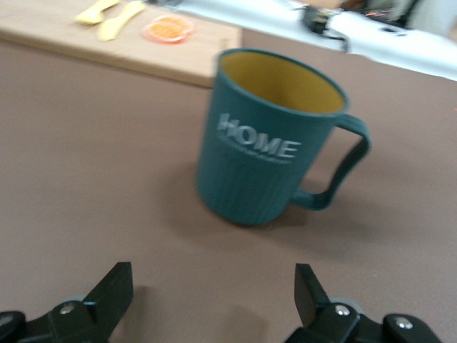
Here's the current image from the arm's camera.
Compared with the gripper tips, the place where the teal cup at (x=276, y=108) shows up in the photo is higher.
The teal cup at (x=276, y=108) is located 0.104 m from the end effector's fingertips.
